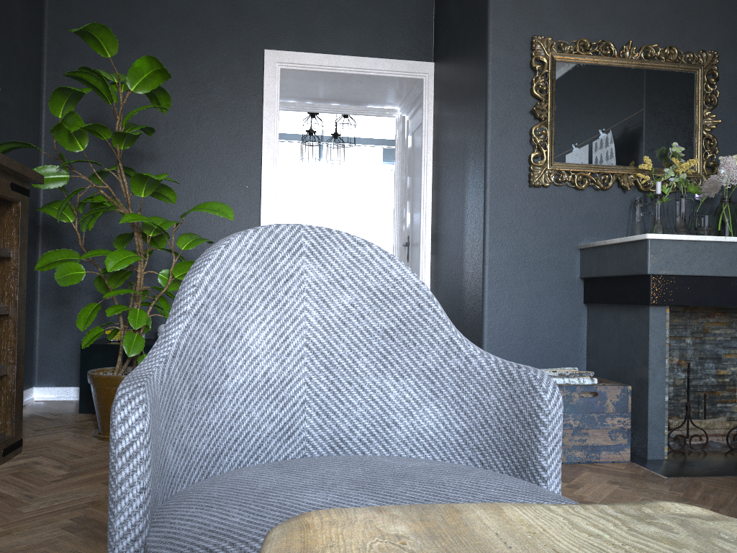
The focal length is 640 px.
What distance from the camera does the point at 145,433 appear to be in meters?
0.73

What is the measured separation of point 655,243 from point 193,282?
7.52 ft

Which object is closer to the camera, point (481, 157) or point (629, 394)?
point (629, 394)

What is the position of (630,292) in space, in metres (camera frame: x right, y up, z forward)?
(1.18, -0.03, 2.87)

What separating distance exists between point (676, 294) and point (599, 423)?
2.13 feet

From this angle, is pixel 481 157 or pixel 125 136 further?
pixel 481 157

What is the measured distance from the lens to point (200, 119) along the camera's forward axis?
413 centimetres

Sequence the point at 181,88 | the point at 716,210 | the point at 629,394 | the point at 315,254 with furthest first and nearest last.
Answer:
the point at 181,88, the point at 716,210, the point at 629,394, the point at 315,254

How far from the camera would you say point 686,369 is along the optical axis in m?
3.33

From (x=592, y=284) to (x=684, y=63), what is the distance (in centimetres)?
131

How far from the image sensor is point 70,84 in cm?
401

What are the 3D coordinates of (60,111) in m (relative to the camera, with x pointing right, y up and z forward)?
(-1.45, 0.82, 3.00)

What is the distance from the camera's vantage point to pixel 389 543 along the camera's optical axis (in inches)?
13.8

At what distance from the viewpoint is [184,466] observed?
3.01 ft

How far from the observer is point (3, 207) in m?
2.64

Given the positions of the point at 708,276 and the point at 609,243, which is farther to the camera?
the point at 609,243

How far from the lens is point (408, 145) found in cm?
520

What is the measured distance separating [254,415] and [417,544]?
0.74 meters

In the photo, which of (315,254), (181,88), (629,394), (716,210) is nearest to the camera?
(315,254)

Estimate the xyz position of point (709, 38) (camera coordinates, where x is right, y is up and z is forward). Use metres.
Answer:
(1.83, 1.33, 3.43)

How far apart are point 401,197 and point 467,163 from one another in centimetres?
173

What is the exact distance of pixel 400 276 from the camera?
1.14 m

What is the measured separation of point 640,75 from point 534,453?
117 inches
